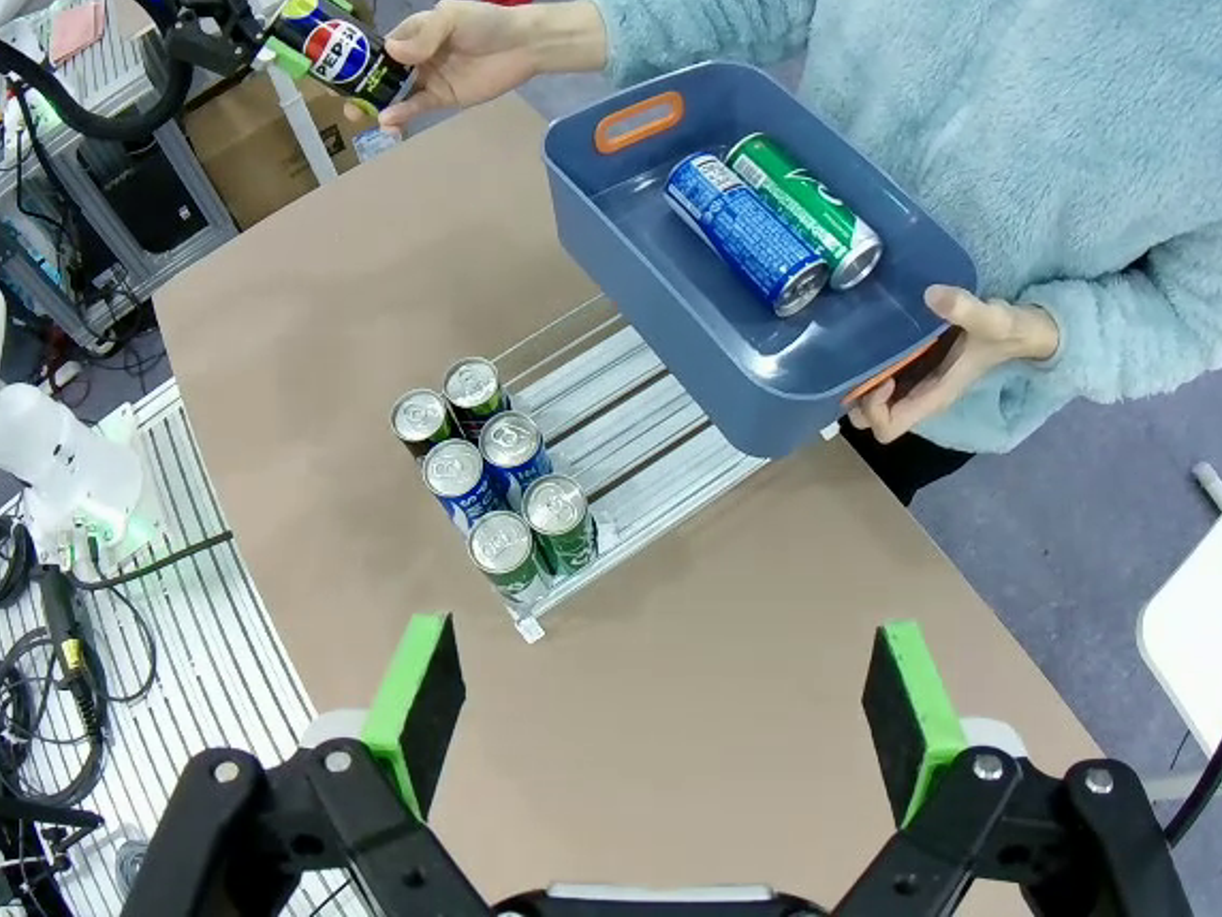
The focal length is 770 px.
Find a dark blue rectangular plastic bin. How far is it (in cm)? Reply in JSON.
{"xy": [635, 135], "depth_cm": 57.4}
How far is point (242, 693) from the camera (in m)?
0.794
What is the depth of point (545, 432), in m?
0.785
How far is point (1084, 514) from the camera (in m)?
1.691
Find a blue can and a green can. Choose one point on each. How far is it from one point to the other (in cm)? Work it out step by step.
Blue can: at (787, 274), depth ≈ 50.8 cm
Green can: at (815, 212), depth ≈ 52.7 cm
Difference in the image plane ≈ 5.6 cm
Depth difference = 52.7 − 50.8 = 1.9 cm
Total distance = √(difference in the image plane² + depth difference²) = √(5.6² + 1.9²) = 5.9 cm
